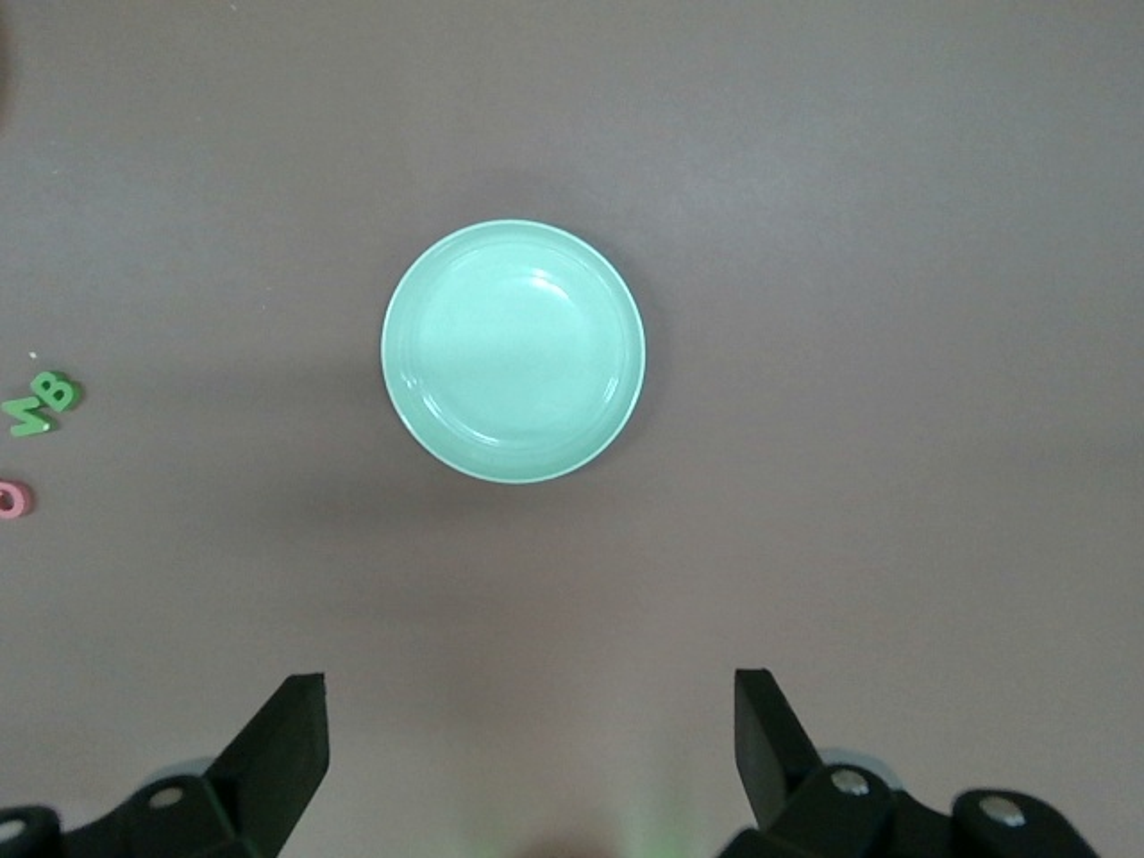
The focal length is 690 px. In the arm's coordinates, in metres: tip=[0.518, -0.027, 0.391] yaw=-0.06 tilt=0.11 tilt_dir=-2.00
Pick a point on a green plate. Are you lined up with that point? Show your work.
Green plate: pixel (510, 331)
Going straight down, the gripper lands at: (577, 398)
Error right in the image: about -0.051 m
Error up in the image: about 0.052 m
Image right, in the arm's axes = (cos(yaw), sin(yaw)) = (cos(-0.06), sin(-0.06)) = (0.998, -0.060)
Image up, in the arm's axes = (-sin(yaw), cos(yaw)) = (0.060, 0.998)
Move = error right * image right + error up * image up = -0.051 * (0.998, -0.060) + 0.052 * (0.060, 0.998) = (-0.048, 0.055) m
Target = tip + move = (0.518, -0.027) + (-0.048, 0.055) = (0.470, 0.028) m
Distance to move = sqrt((-0.048)^2 + 0.055^2) = 0.073 m
Lined up (within 0.02 m)? 0.073 >= 0.02, so no
